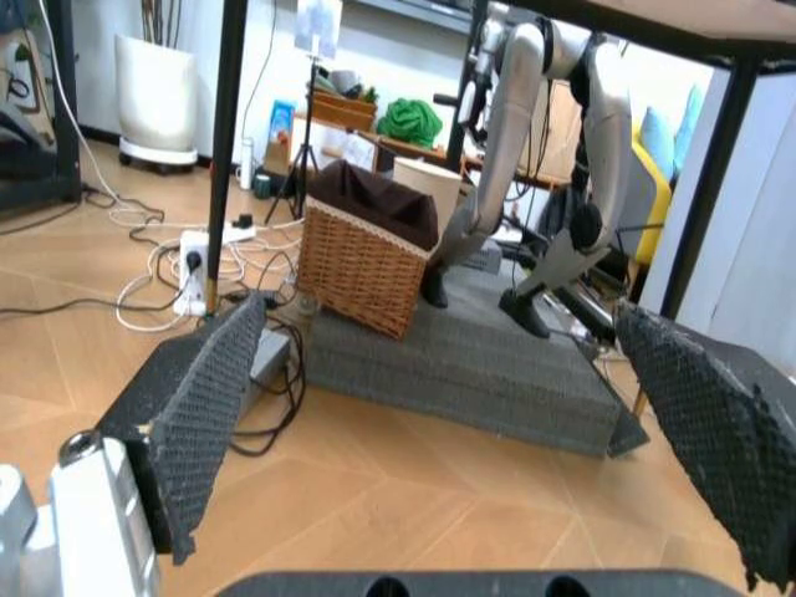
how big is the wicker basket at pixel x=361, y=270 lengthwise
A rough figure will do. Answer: 0.28 m
